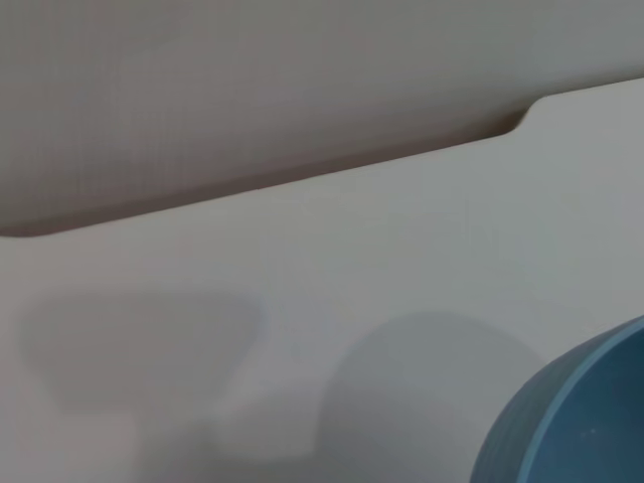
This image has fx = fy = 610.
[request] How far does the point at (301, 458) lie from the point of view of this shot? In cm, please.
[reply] ~27.1 cm
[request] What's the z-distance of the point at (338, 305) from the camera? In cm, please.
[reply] ~31.7 cm
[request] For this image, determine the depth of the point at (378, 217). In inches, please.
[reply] ~13.9 in
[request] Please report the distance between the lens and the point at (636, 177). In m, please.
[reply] ~0.428 m
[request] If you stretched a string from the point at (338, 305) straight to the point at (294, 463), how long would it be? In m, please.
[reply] ~0.083 m
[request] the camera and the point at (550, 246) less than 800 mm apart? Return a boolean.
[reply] true
